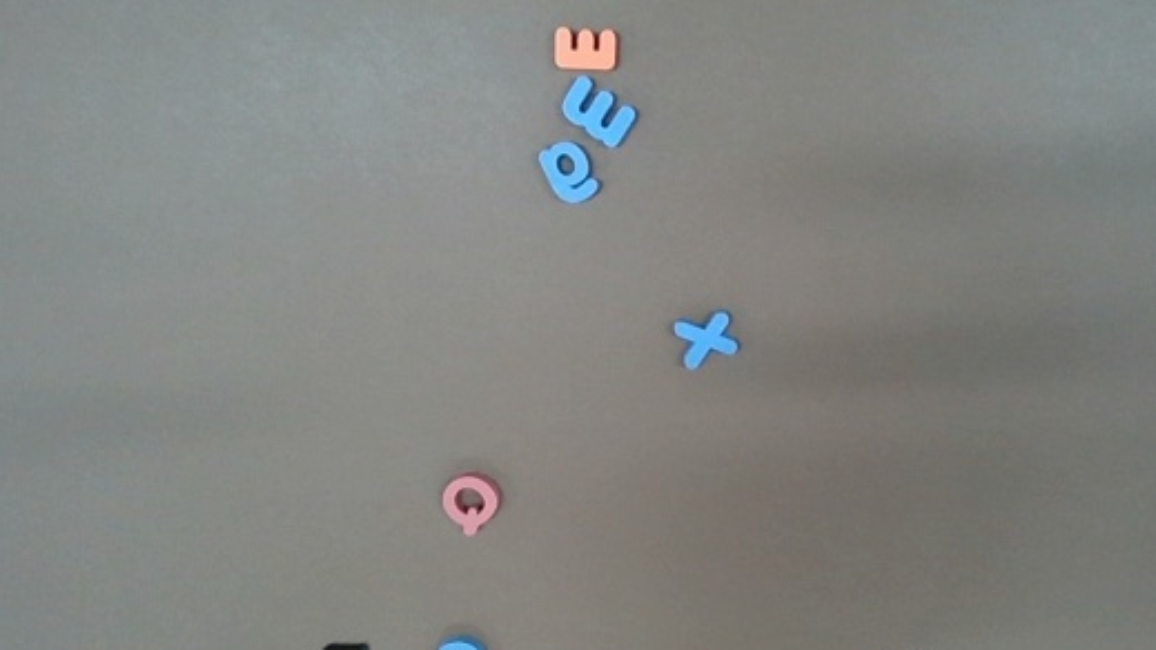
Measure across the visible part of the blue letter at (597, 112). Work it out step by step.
Actual size ≈ 3.7 cm
Endpoints: (569, 93), (626, 131)
Apparent size = √((626 − 569)² + (131 − 93)²) = 69 px
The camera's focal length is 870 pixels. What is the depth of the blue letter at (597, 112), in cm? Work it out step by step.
Distance = focal length × actual size / apparent size = 870 × 3.7 / 69 = 46.7 cm
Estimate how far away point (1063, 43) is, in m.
0.46
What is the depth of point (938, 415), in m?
0.52
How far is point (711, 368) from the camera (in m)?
0.51
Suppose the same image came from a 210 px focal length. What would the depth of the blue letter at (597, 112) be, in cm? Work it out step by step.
Distance = focal length × actual size / apparent size = 210 × 3.7 / 69 = 11.3 cm
